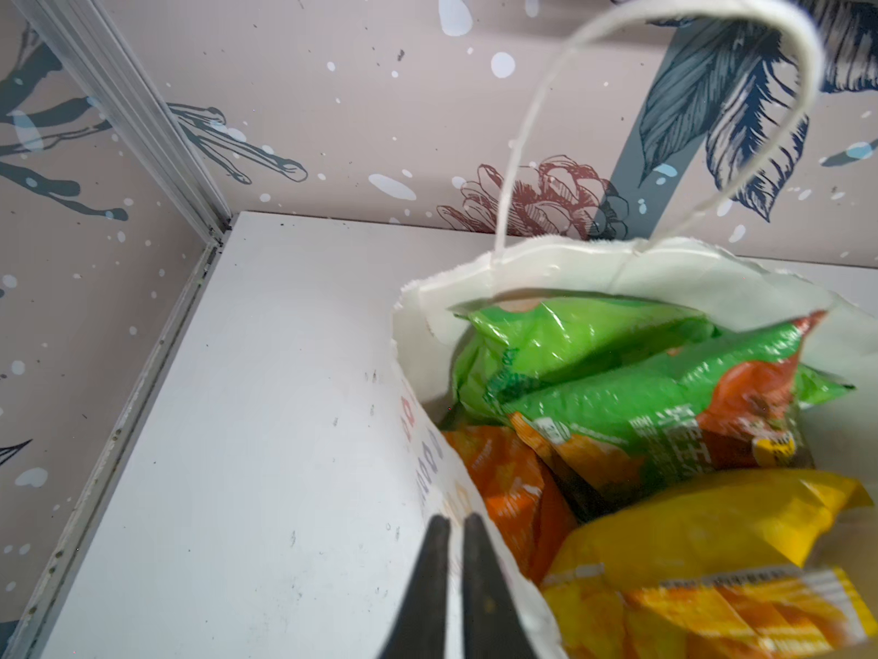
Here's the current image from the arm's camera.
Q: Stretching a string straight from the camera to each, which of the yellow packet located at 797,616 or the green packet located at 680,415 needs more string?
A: the green packet
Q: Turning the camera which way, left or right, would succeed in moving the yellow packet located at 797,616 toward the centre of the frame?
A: right
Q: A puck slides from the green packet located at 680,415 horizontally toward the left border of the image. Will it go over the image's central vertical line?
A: yes
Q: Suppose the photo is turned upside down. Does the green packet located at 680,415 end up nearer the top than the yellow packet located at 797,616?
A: no
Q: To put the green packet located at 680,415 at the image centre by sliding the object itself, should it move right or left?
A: left
